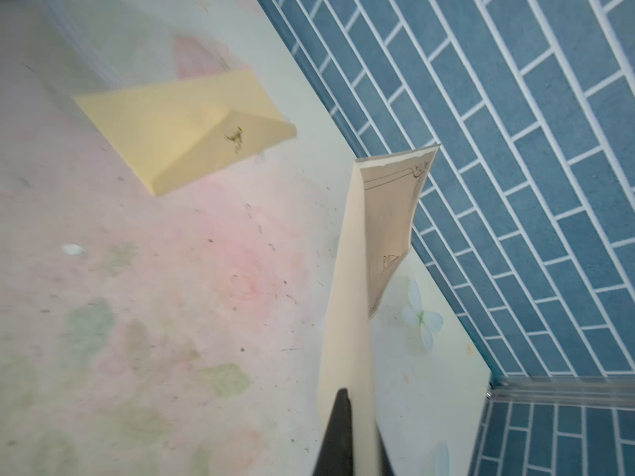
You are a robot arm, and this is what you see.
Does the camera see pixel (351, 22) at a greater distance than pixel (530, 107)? yep
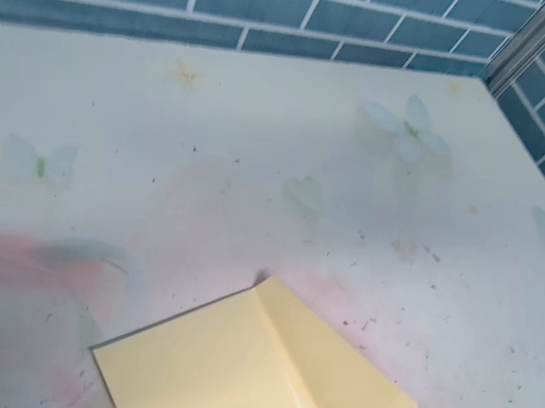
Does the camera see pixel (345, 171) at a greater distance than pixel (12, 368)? yep
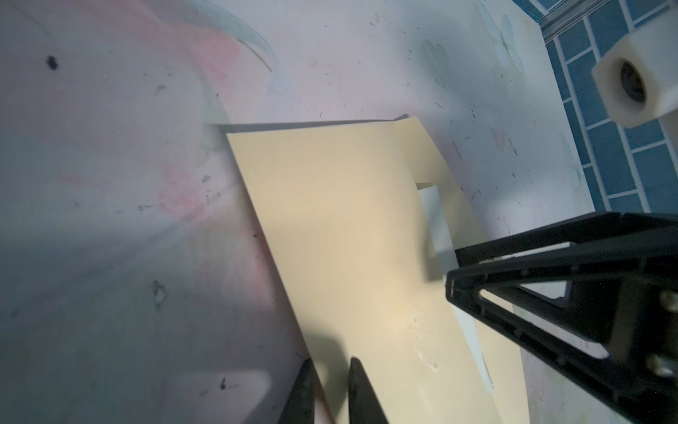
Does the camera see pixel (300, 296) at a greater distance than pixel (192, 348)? yep
